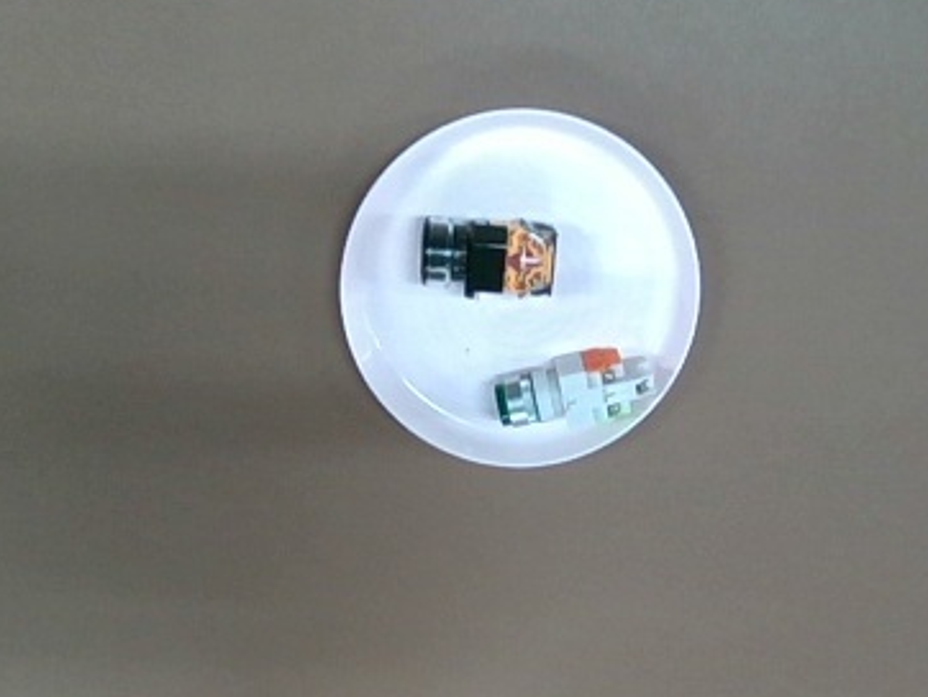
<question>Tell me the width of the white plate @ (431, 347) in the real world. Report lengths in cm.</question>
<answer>Around 18 cm.</answer>
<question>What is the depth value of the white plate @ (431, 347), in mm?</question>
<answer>Around 532 mm.</answer>
